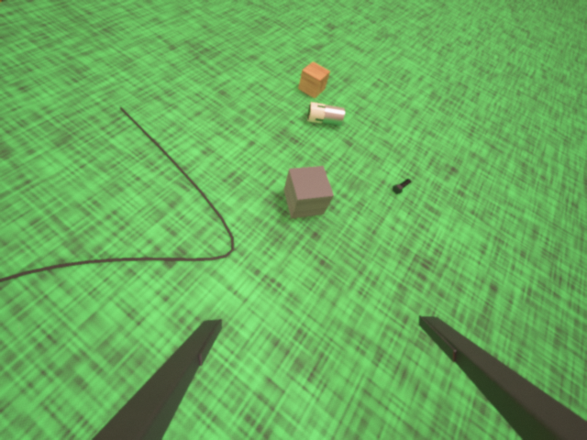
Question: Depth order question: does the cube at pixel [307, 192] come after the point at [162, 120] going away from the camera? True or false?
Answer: False.

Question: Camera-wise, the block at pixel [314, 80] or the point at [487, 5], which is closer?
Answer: block at pixel [314, 80]

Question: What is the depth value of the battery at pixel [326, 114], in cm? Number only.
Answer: 39.3

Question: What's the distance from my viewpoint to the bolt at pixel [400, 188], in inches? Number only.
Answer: 14.2

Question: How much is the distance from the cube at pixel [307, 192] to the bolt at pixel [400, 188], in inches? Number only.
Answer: 5.6

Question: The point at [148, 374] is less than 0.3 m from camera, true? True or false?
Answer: True.

